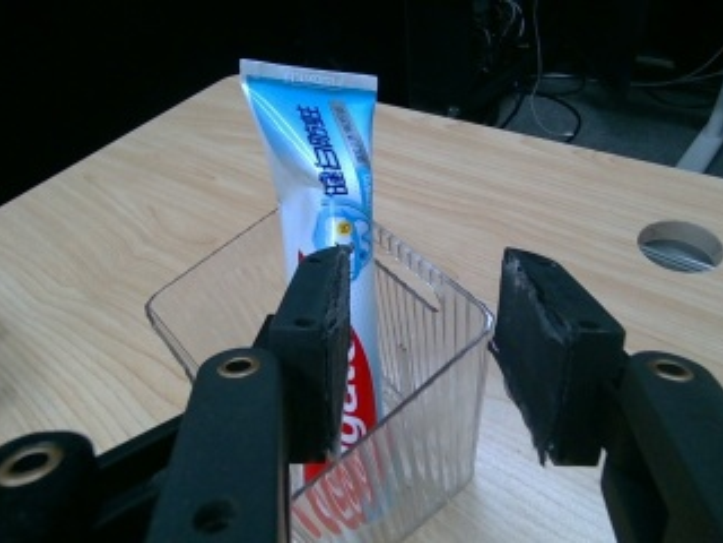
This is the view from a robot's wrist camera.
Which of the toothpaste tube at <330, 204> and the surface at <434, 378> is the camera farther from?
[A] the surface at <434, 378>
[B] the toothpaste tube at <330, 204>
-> [B]
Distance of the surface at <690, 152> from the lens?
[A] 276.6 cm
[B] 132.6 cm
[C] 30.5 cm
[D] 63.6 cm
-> [B]
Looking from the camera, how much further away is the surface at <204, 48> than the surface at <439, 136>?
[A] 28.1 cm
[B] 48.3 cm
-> [B]
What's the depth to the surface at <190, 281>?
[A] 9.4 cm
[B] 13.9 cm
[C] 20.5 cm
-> [C]
